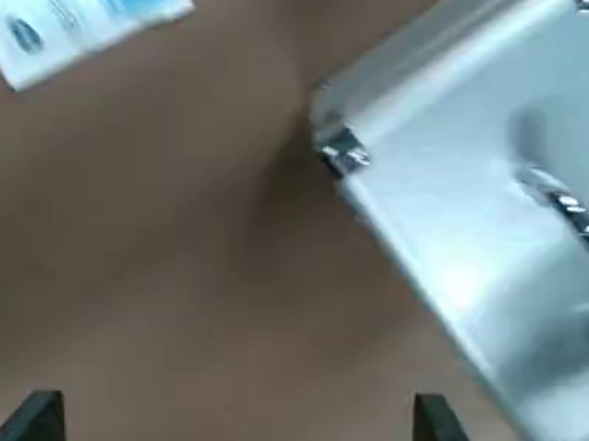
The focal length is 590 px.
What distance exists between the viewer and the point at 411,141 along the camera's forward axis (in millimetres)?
288

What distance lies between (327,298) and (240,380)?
109mm

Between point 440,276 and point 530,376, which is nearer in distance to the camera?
point 440,276

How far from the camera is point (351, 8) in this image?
41.0 cm

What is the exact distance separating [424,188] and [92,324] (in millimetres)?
322

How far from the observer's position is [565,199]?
298 mm

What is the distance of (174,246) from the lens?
0.470m

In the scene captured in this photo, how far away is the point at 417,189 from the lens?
296 millimetres

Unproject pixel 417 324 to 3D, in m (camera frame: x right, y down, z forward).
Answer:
(0.102, 0.087, 0.501)

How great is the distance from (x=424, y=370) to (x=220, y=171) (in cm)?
24.6

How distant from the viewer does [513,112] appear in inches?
11.17

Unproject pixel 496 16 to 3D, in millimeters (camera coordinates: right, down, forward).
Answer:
(96, -97, 281)

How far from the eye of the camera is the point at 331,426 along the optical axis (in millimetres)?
535

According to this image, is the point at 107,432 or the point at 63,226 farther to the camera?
the point at 107,432

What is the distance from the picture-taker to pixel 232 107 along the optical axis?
43.2cm

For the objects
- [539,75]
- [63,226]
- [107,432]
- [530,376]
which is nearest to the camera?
[539,75]

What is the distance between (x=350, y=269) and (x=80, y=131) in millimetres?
235

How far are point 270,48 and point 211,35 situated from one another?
0.141ft

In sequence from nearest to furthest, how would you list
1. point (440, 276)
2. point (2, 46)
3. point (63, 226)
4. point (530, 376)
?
point (440, 276), point (530, 376), point (2, 46), point (63, 226)

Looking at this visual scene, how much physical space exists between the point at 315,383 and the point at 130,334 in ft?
0.539

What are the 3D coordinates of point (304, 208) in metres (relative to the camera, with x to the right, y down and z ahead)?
(0.007, -0.010, 0.462)

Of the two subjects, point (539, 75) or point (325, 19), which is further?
point (325, 19)

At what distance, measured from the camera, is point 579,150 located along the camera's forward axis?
0.290 meters
